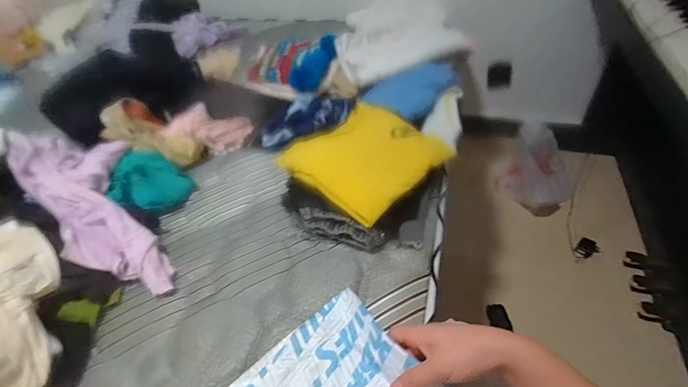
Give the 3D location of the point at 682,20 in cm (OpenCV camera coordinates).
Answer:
(58.5, -30.0, 63.3)

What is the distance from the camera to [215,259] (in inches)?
24.20

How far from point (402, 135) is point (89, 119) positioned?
0.742 meters

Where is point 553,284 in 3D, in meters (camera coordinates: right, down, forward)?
(0.613, 0.266, 1.081)

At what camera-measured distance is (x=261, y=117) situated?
0.990m

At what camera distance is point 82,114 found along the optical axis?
87.2cm

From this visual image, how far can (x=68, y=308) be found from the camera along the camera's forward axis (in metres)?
0.535

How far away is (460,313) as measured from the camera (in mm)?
1186

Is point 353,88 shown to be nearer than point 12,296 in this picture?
No

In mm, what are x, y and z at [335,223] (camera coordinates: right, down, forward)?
(-13, 48, 596)

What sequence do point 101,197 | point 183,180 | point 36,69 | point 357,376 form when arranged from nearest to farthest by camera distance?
point 357,376 < point 101,197 < point 183,180 < point 36,69

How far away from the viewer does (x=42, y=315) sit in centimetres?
51.5

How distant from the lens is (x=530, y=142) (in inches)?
53.06

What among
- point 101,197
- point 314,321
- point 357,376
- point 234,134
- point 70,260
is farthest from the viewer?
point 234,134

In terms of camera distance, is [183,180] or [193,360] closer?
[193,360]

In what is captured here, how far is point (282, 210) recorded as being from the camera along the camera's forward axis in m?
0.671

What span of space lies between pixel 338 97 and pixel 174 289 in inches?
24.71

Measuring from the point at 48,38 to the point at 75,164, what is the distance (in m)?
1.018

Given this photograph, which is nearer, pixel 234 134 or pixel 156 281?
pixel 156 281

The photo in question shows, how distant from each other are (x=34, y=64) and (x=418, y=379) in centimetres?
157.0

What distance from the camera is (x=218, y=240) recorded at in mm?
647

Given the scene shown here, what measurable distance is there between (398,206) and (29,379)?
1.760 feet

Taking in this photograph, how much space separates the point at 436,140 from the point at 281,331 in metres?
0.407
